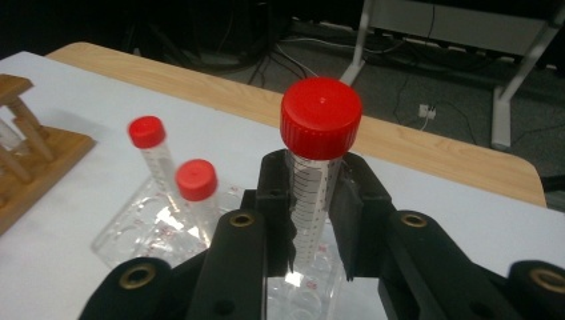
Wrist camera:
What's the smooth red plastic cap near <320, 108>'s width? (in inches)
0.6 inches
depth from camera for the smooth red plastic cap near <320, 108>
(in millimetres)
60 millimetres
